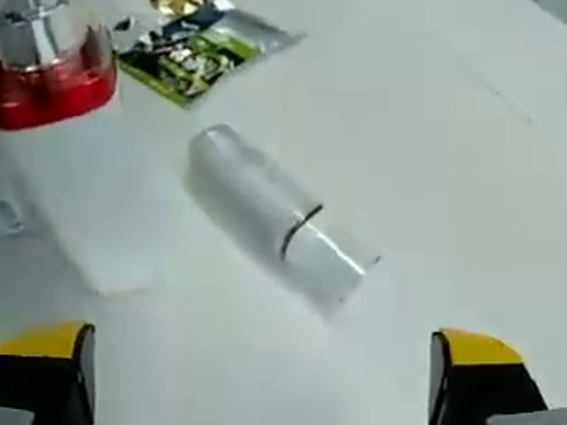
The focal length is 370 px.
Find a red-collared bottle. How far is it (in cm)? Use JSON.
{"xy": [50, 65], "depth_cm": 8.2}
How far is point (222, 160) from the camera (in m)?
0.208
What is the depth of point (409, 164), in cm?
25.1
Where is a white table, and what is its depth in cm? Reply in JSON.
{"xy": [506, 144], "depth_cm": 27.5}
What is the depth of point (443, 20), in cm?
44.1
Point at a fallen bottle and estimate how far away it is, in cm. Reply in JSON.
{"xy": [278, 215], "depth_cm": 18.5}
